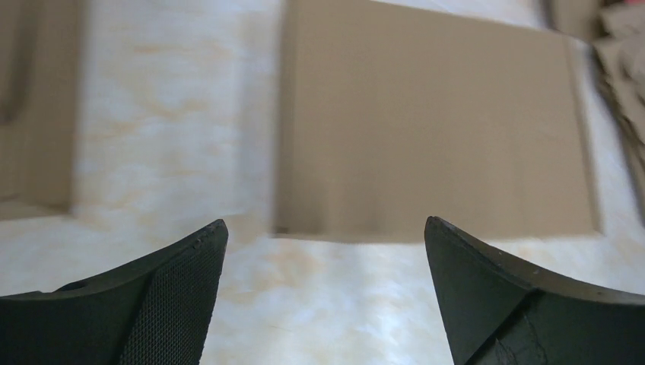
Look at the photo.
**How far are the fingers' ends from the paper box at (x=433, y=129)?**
I'd put it at 13.9 centimetres.

